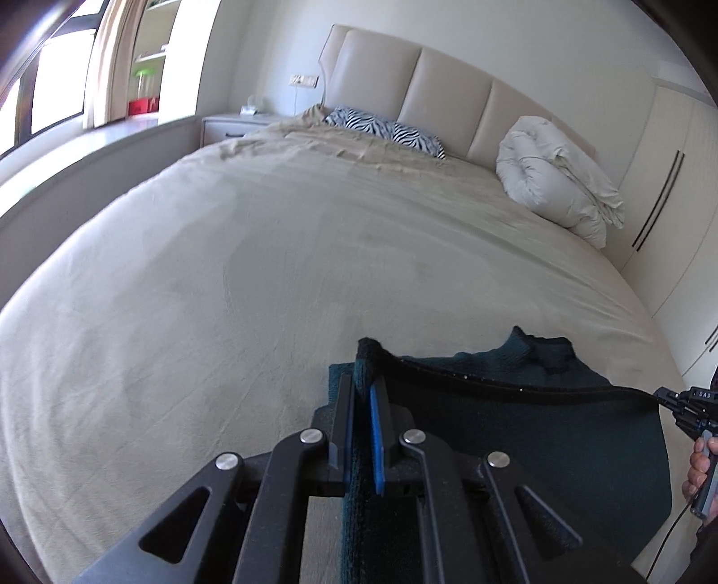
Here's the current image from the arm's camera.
Ranking the rolled white duvet at column 557, row 189 and the dark teal knit sweater at column 561, row 445 by distance from the camera, which comes out farther? Answer: the rolled white duvet
is the camera less than 0.3 metres away from the beige bed at column 278, row 279
Return a boolean. Answer: true
How far is the nightstand at column 234, row 124 located from the padded headboard at column 418, row 77? Answer: about 1.115 metres
Which is nearest the camera out of point column 544, row 156 and the zebra-print pillow at column 386, row 130? Answer: point column 544, row 156
How far from the camera would you say the padded headboard at column 418, row 77 is? Answer: about 1.186 metres
In the actual world, the dark teal knit sweater at column 561, row 445 is how far from the beige bed at column 278, row 279? Answer: about 0.295 metres
how far is it the rolled white duvet at column 557, row 189 to the zebra-print pillow at column 386, row 130 Answer: about 0.842 metres
Distance between point column 393, row 342 and point column 389, row 134 please Answer: about 1.289 metres
